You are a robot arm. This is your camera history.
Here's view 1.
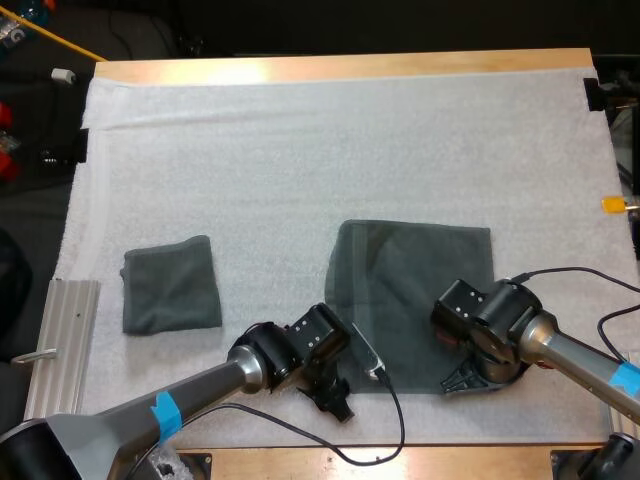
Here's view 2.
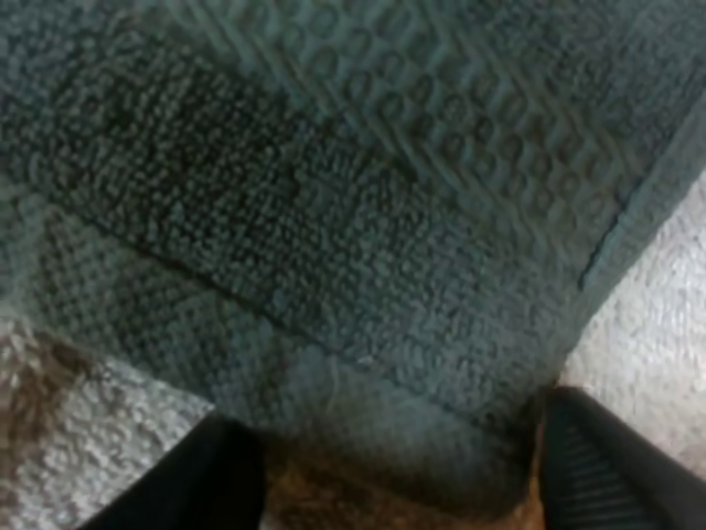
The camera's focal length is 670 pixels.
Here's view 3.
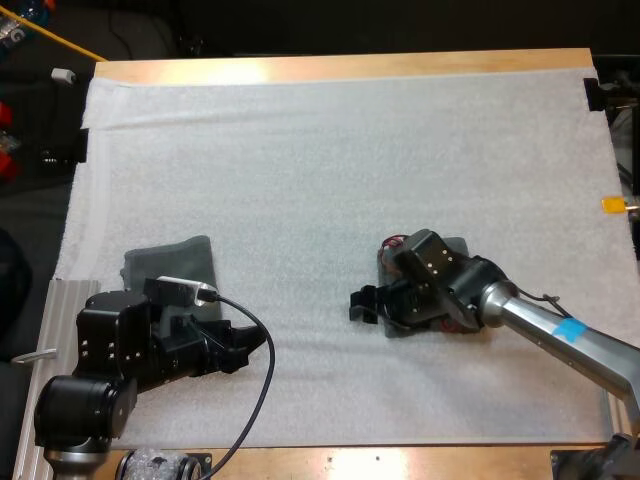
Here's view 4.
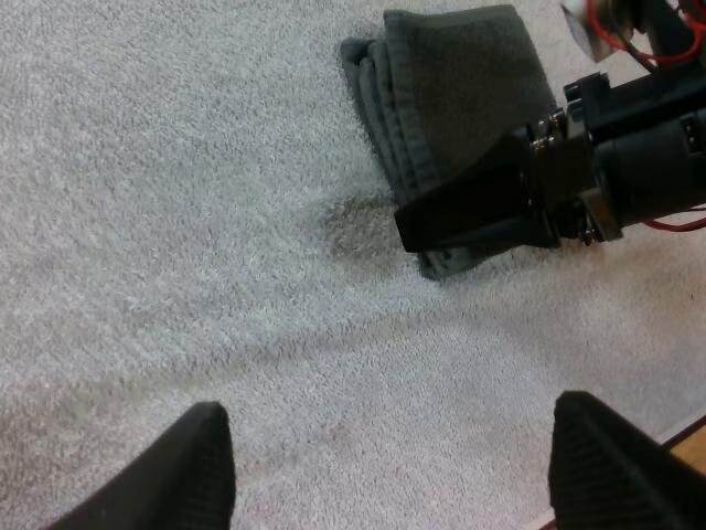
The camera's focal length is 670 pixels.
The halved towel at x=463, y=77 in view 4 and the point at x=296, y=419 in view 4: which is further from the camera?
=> the halved towel at x=463, y=77 in view 4
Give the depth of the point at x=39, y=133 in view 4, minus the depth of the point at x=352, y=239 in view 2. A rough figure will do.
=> 186mm
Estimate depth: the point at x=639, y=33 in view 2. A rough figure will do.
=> 106mm
